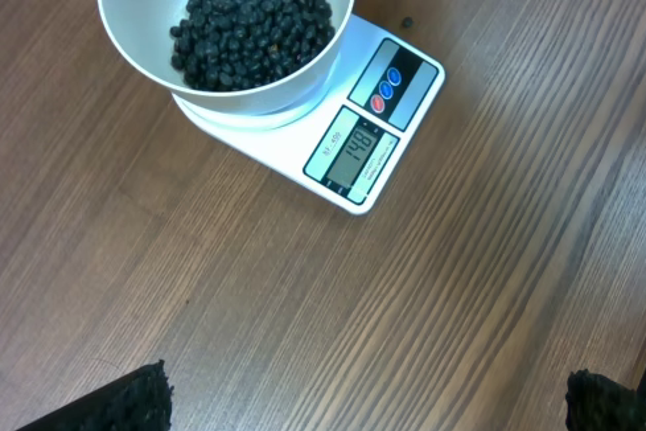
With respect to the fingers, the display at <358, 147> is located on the left.
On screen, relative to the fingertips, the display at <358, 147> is higher.
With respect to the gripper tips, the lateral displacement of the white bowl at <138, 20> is 16.8 cm left.
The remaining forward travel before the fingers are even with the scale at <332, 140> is 27.5 cm.
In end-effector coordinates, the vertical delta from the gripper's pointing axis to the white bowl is 7.9 cm up.
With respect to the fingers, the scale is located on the left.
